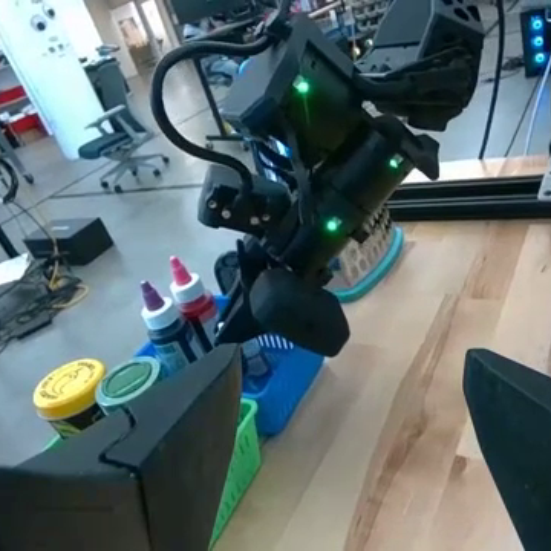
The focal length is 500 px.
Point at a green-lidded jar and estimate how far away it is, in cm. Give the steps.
Location: (129, 380)
Edges: (95, 399), (159, 363)
Apparent span = sqrt((159 - 95)^2 + (399 - 363)^2) = 73 px
Real span: about 4.4 cm
Distance = focal length * real span / apparent span = 500 * 4.4 / 73 = 30.1 cm
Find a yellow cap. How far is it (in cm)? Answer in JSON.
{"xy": [65, 391], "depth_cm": 32.5}
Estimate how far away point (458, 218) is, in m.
0.592
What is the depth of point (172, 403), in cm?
7.6
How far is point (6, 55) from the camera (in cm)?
485.1
